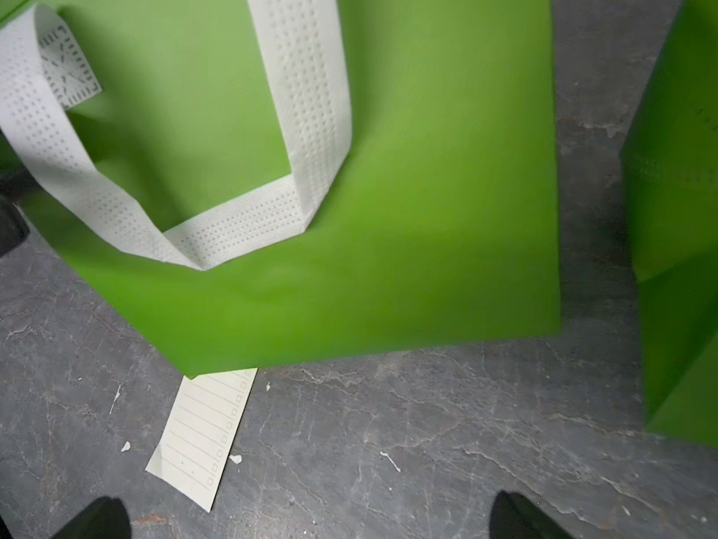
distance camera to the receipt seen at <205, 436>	28.6 cm
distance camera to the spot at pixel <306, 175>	14.2 cm
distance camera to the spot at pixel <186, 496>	27.5 cm
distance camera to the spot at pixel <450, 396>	24.3 cm
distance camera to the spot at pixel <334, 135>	13.5 cm
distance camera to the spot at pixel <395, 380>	25.6 cm
